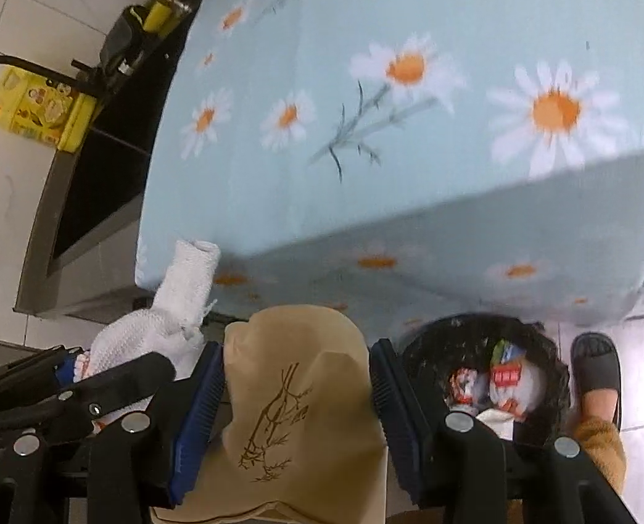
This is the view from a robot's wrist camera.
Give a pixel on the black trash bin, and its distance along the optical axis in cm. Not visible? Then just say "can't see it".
x=429, y=342, 49.2 cm
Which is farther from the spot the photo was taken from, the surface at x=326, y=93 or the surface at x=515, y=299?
the surface at x=515, y=299
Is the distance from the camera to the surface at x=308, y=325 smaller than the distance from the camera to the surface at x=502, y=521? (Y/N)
N
